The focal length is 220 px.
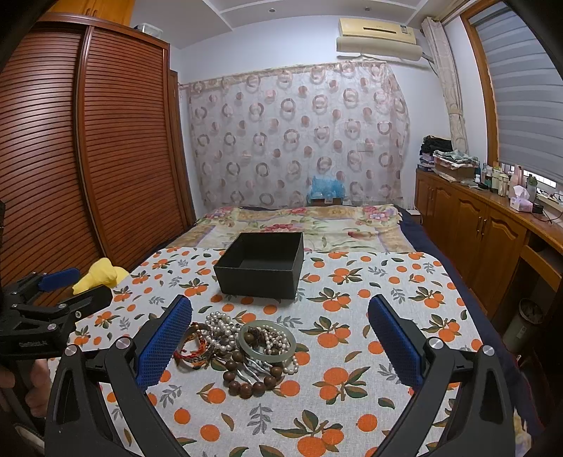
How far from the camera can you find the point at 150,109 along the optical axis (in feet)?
3.20

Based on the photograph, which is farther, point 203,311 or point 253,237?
point 253,237

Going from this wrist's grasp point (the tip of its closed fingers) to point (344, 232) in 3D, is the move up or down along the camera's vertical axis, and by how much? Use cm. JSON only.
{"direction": "up", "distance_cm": 6.1}

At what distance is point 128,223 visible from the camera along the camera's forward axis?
0.93 meters

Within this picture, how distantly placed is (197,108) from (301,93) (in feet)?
3.73

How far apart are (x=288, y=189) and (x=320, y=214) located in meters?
0.88

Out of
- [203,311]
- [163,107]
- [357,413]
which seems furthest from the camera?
[163,107]

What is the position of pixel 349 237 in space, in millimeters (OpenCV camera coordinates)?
(370, 3, 1118)

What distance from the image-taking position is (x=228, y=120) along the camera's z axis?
1999 mm

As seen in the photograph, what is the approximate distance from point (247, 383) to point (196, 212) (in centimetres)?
249.3

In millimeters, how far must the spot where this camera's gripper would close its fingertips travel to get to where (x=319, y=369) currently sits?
150

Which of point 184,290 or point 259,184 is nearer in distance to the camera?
point 184,290

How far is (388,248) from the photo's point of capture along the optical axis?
0.97m

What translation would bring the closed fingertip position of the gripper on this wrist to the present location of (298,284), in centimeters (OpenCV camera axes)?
(2.9, 4.5, 23.3)

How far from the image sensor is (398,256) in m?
0.39

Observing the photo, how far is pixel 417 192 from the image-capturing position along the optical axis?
1.94m

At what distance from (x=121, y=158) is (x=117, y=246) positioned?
1.477 feet

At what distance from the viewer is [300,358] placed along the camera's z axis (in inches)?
9.07

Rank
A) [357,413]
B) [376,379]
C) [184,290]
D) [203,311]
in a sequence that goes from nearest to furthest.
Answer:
1. [357,413]
2. [376,379]
3. [203,311]
4. [184,290]

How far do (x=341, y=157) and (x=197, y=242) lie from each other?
63.27 inches

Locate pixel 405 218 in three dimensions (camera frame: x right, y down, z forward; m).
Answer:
(0.827, -0.124, 1.268)

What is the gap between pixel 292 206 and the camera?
229.5cm

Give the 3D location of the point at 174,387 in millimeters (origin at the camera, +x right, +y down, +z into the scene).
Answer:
(-128, 182, 192)

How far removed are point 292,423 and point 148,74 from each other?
1.62m

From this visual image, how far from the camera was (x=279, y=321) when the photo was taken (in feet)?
0.95

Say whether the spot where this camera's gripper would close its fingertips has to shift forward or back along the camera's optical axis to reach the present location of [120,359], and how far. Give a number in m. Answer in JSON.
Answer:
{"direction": "back", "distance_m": 0.078}

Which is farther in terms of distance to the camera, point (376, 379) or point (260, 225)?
point (260, 225)
